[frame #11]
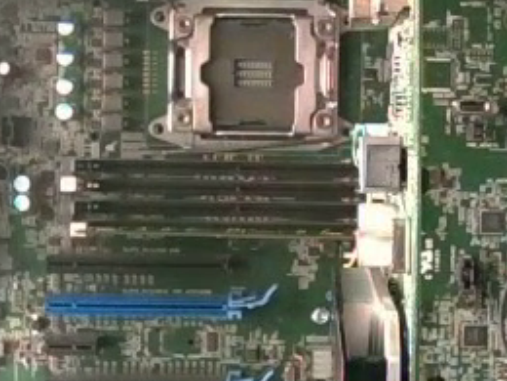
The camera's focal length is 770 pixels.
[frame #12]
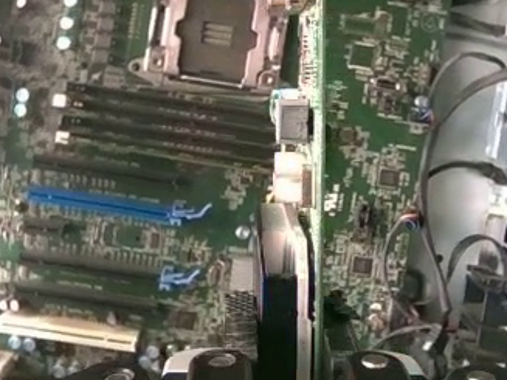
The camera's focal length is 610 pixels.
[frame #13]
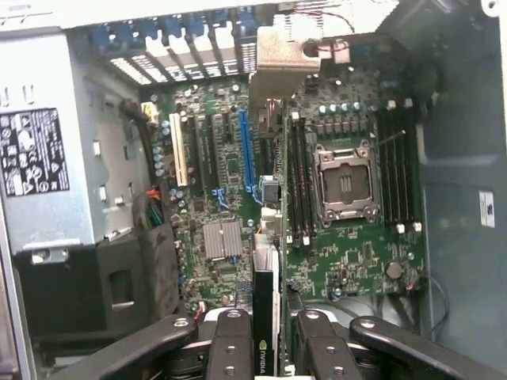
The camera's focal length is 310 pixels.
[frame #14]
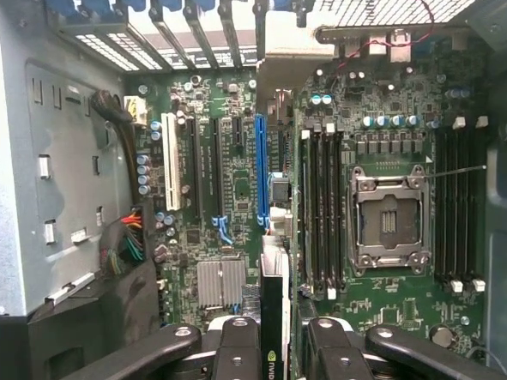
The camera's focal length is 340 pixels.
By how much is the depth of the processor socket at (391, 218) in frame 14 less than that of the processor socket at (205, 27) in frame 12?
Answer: 2.6 inches
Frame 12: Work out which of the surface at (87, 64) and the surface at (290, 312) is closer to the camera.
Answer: The surface at (290, 312)
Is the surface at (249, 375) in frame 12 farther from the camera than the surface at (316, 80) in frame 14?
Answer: No
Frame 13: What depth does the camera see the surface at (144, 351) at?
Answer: About 3.3 inches
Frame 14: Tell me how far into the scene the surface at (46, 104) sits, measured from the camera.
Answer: About 7.9 inches
